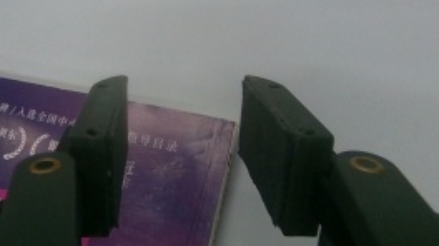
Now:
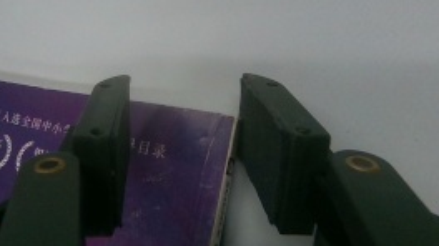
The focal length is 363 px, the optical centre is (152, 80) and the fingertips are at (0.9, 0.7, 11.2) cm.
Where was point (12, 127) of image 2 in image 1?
[27, 121]
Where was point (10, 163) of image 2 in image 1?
[24, 153]
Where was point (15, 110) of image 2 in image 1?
[31, 106]
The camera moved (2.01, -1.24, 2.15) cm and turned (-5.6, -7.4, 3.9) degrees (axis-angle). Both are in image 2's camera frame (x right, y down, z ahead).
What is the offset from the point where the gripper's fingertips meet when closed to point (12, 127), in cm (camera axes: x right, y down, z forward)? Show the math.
Match in image 1: (27, 121)
Lens distortion: small
With the camera's turn undone = (27, 121) rotated by (5.6, 7.4, -3.9) degrees = (80, 91)
Disparity in x = 80 - 12 = 68 px
Pixels from centre = 80 - 152 = -72 px
Depth = (focal length * move right - pixels from centre * move ahead) / disparity = (363 * 2.01 - (-72) * 2.15) / 68 = (729.63 - (-154.8)) / 68 = 884.43 / 68 = 13.0 cm
Right of the camera = (x - centre x) * depth / focal length = (12 - 152) * 13.0 / 363 = -5.0 cm
Down from the camera = (y - centre y) * depth / focal length = (127 - 80) * 13.0 / 363 = 1.7 cm
From the fingertips = (right, down, depth) - fingertips = (-5.0, 1.7, 13.0) - (0.9, 0.7, 11.2) = (-5.9, 1.0, 1.8) cm
Between the fingers? no
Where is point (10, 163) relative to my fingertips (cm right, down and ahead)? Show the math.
Match in image 1: (24, 153)
Lens distortion: small
With the camera's turn undone = (24, 153) rotated by (5.6, 7.4, -3.9) degrees = (80, 121)
Disparity in x = 80 - 10 = 70 px
Pixels from centre = 80 - 152 = -72 px
Depth = (focal length * move right - pixels from centre * move ahead) / disparity = (363 * 2.01 - (-72) * 2.15) / 70 = (729.63 - (-154.8)) / 70 = 884.43 / 70 = 12.6 cm
Right of the camera = (x - centre x) * depth / focal length = (10 - 152) * 12.6 / 363 = -4.9 cm
Down from the camera = (y - centre y) * depth / focal length = (163 - 80) * 12.6 / 363 = 2.9 cm
From the fingertips = (right, down, depth) - fingertips = (-4.9, 2.9, 12.6) - (0.9, 0.7, 11.2) = (-5.8, 2.2, 1.4) cm
Between the fingers? no
